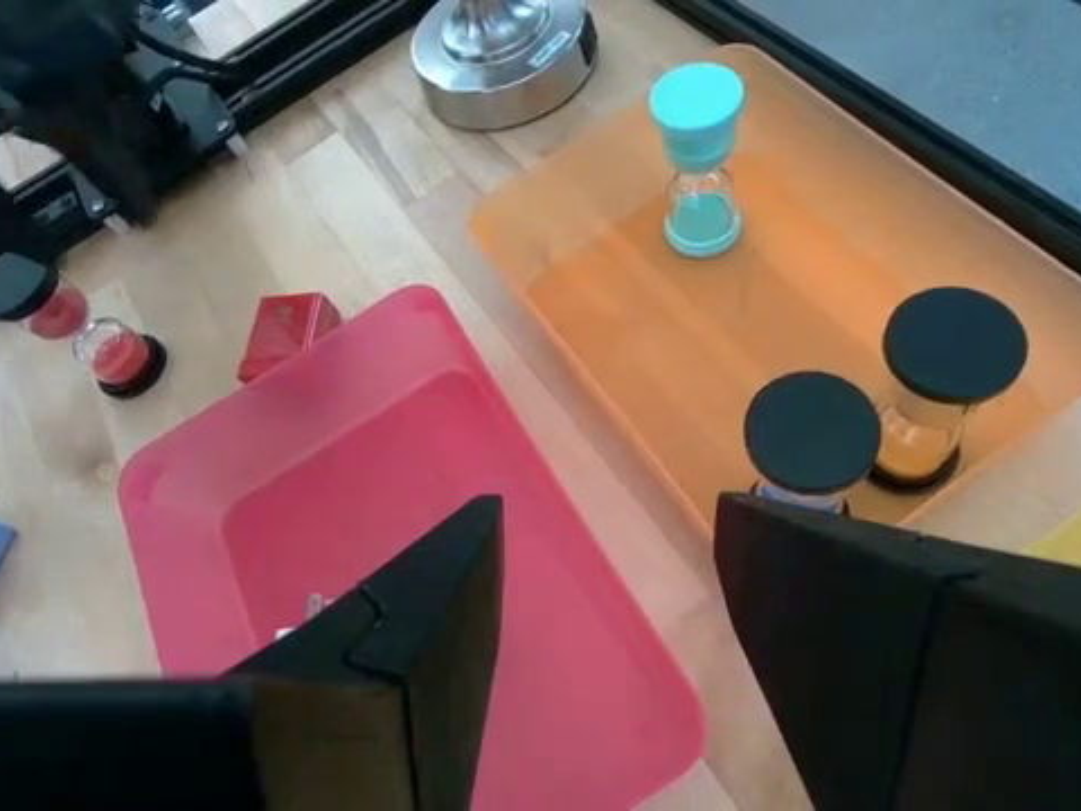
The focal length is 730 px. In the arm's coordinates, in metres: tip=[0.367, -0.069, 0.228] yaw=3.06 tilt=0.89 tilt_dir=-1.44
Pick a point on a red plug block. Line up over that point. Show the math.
Red plug block: pixel (296, 318)
Spot straight below the gripper: (715, 709)
Gap right in the picture: about -0.221 m
Gap up in the picture: about 0.218 m
Picture right, in the arm's axes = (cos(yaw), sin(yaw)) = (cos(3.06), sin(3.06)) = (-0.997, 0.082)
Picture up, in the arm's axes = (-sin(yaw), cos(yaw)) = (-0.082, -0.997)
Move = gap right * picture right + gap up * picture up = -0.221 * (-0.997, 0.082) + 0.218 * (-0.082, -0.997) = (0.202, -0.235) m
Target = tip + move = (0.367, -0.069) + (0.202, -0.235) = (0.569, -0.304) m
Distance to move = sqrt(0.202^2 + (-0.235)^2) = 0.310 m
Lined up already (within 0.02 m)? 0.310 >= 0.02, so no
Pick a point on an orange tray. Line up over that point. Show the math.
Orange tray: pixel (676, 330)
Spot straight below the gripper: (715, 709)
Gap right in the picture: about -0.002 m
Gap up in the picture: about 0.194 m
Picture right, in the arm's axes = (cos(yaw), sin(yaw)) = (cos(3.06), sin(3.06)) = (-0.997, 0.082)
Picture up, in the arm's axes = (-sin(yaw), cos(yaw)) = (-0.082, -0.997)
Move = gap right * picture right + gap up * picture up = -0.002 * (-0.997, 0.082) + 0.194 * (-0.082, -0.997) = (-0.014, -0.194) m
Target = tip + move = (0.367, -0.069) + (-0.014, -0.194) = (0.353, -0.263) m
Distance to move = sqrt((-0.014)^2 + (-0.194)^2) = 0.195 m
Lined up already (within 0.02 m)? 0.195 >= 0.02, so no
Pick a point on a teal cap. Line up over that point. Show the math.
Teal cap: pixel (697, 97)
Spot straight below the gripper: (715, 709)
Gap right in the picture: about 0.023 m (measured in the arm's xy plane; from this camera angle, the point appears left of the landing spot)
Gap up in the picture: about 0.258 m
Picture right, in the arm's axes = (cos(yaw), sin(yaw)) = (cos(3.06), sin(3.06)) = (-0.997, 0.082)
Picture up, in the arm's axes = (-sin(yaw), cos(yaw)) = (-0.082, -0.997)
Move = gap right * picture right + gap up * picture up = 0.023 * (-0.997, 0.082) + 0.258 * (-0.082, -0.997) = (-0.044, -0.255) m
Target = tip + move = (0.367, -0.069) + (-0.044, -0.255) = (0.323, -0.324) m
Distance to move = sqrt((-0.044)^2 + (-0.255)^2) = 0.259 m
Lined up already (within 0.02 m)? 0.259 >= 0.02, so no
